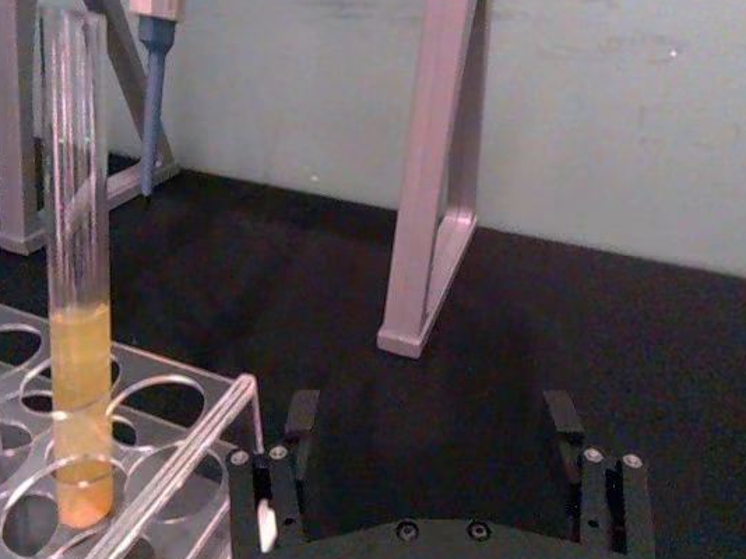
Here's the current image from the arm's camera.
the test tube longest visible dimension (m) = 0.15
